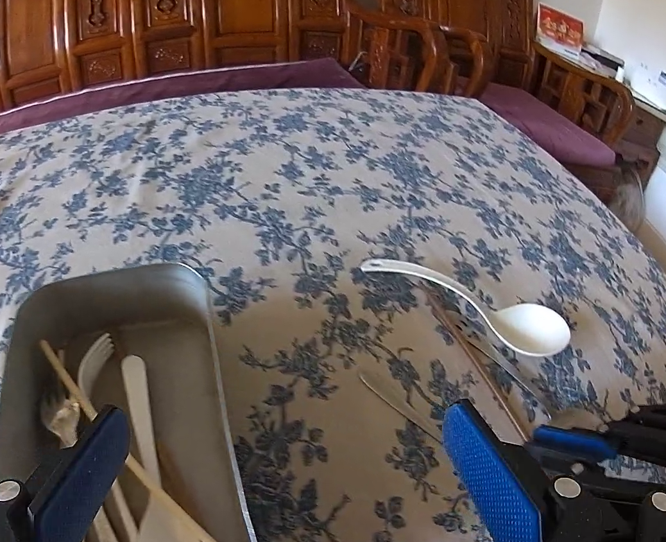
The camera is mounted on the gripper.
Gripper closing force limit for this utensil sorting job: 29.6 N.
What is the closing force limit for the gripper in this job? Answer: 29.6 N
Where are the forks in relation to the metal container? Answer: Inside the container
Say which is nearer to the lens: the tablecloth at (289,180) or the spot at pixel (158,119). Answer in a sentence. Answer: The nearer to the camera, of the tablecloth at (289,180) and the spot at pixel (158,119), is the tablecloth at (289,180).
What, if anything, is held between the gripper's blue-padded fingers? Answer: Nothing appears to be held between the fingers.
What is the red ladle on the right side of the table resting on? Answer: The ladle is white, not red; it rests on the table among other utensils.
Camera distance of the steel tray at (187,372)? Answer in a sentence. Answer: In camera coordinates, the steel tray at (187,372) has a depth of 229 mm.
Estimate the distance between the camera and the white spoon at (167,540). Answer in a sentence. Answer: Looking through the camera, the white spoon at (167,540) is about 142 mm away.
